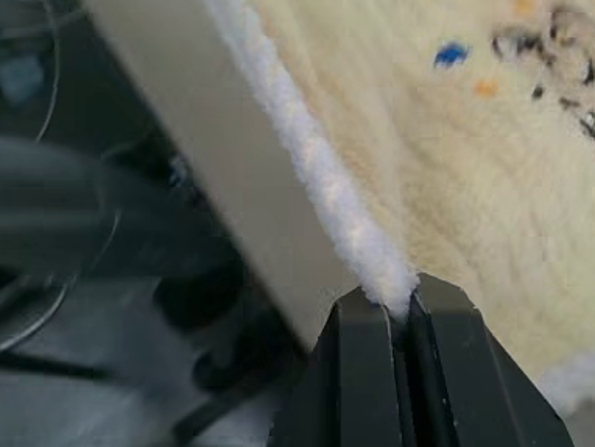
The range from the camera to pixel x=471, y=315 is 7.7 cm.
Looking at pixel x=418, y=376 and pixel x=190, y=134, the one further back is pixel x=190, y=134.
Pixel x=528, y=56 appears at a camera distance of 18.2 cm.
Of pixel x=142, y=235 and pixel x=179, y=50, the camera is closer to pixel x=179, y=50.
The depth of pixel x=438, y=346 is 7.0 cm.
The vector from pixel x=142, y=235 to pixel x=418, y=376 has a length of 50.8 cm.
